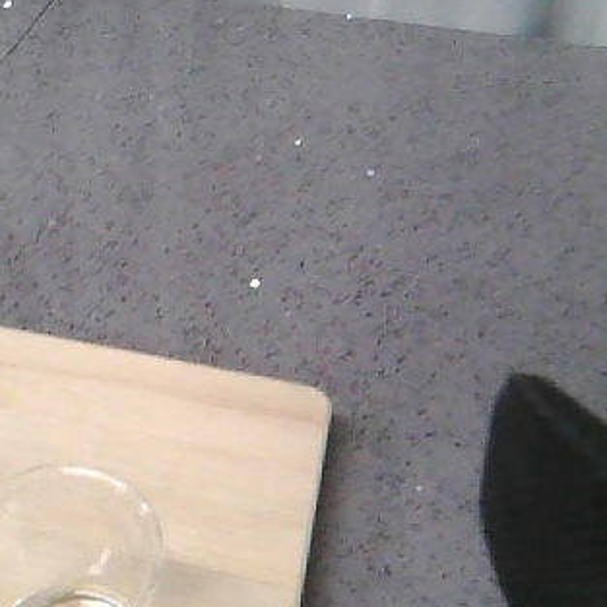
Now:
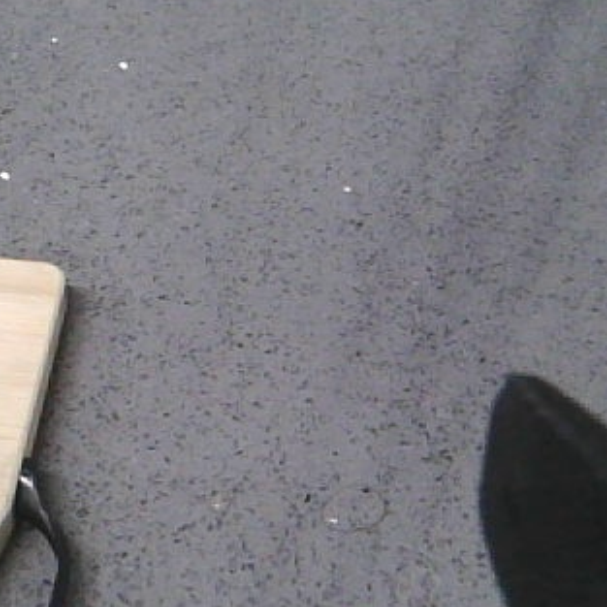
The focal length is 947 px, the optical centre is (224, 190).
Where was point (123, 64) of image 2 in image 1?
[370, 172]
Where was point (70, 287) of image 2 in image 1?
[334, 416]
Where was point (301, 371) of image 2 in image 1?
hidden
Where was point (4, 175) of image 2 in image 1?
[254, 282]
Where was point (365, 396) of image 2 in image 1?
out of view
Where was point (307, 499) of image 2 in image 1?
out of view
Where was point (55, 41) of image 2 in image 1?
[299, 144]
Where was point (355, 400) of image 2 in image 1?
out of view
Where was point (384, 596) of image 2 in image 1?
out of view
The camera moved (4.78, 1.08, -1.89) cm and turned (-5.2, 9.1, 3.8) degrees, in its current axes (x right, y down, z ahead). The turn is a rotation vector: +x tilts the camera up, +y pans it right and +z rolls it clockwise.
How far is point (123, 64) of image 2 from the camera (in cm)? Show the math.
Same point in image 1: (370, 172)
Lens distortion: small
Corrected for the turn = (370, 172) rotated by (5.2, -9.1, -3.8) degrees = (215, 82)
Shift in x = 215 - 123 = 92 px
Pixels from centre = 215 - 224 = -9 px
Depth = (focal length × move right - pixels from centre × move ahead) / shift = (947 × 4.78 - (-9) × (-1.89)) / 92 = (4526.66 - 17.01) / 92 = 4509.65 / 92 = 49.0 cm
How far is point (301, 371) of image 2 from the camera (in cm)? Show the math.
Same point in image 1: hidden, so can't triangulate
Estimated depth ≈ 35.5 cm
